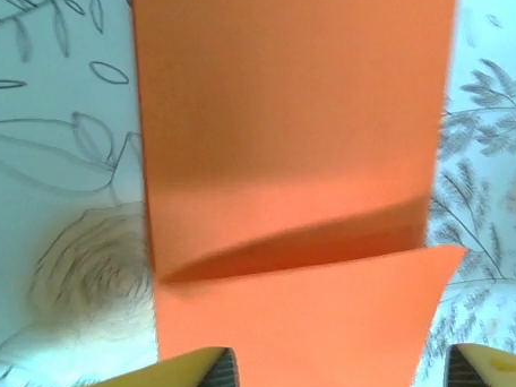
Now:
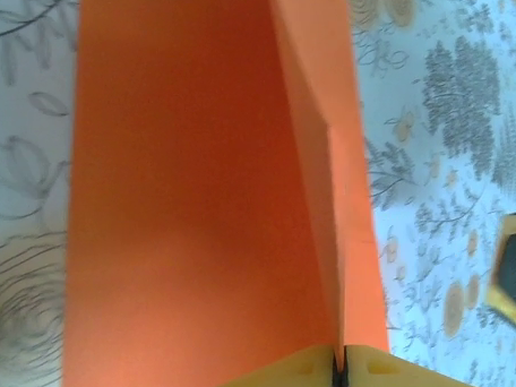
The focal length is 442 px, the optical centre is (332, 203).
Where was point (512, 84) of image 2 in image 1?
out of view
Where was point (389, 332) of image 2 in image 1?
[498, 283]
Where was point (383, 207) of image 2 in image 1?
[509, 148]
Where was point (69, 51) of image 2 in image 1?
[124, 8]
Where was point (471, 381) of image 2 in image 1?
out of view
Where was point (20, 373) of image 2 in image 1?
[109, 328]
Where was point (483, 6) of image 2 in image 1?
out of view
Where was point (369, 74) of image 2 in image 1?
out of view
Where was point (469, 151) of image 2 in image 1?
out of view
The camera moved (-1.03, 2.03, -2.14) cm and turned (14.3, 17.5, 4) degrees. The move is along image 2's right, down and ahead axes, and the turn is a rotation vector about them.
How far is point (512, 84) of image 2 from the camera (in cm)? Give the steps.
Same point in image 1: out of view, so can't triangulate
Depth ≈ 41.0 cm
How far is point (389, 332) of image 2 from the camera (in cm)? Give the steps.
Same point in image 1: (498, 283)
Lens distortion: small
Without the rotation = (498, 283) rotated by (-14.3, -17.5, -4) degrees = (371, 388)
Parallax in y = 388 − 332 = 56 px
Pixels from centre = 388 − 203 = 185 px
Depth = (focal length × move down − pixels from centre × move ahead) / parallax = (442 × 2.03 − 185 × (-2.14)) / 56 = (897.26 − (-395.9)) / 56 = 1293.16 / 56 = 23.1 cm
